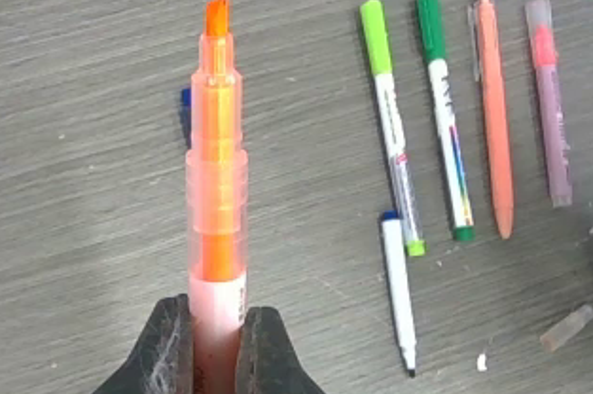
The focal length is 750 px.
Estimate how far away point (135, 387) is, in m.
0.10
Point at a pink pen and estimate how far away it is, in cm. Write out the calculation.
Location: (540, 17)
Edges: (537, 1), (564, 206)
Size in the image = √((564 − 537)² + (206 − 1)²) = 207 px
Real size ≈ 11.9 cm
Depth = focal length × real size ÷ size in the image = 750 × 11.9 ÷ 207 = 43.1 cm
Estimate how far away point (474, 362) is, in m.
0.39
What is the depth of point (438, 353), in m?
0.39
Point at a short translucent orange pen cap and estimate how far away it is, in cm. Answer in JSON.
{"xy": [215, 158], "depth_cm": 11.2}
